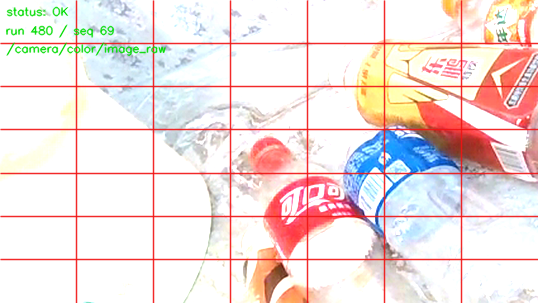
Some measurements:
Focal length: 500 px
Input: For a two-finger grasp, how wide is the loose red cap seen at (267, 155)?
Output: 0.031 metres.
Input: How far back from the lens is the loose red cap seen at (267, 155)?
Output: 0.387 metres.
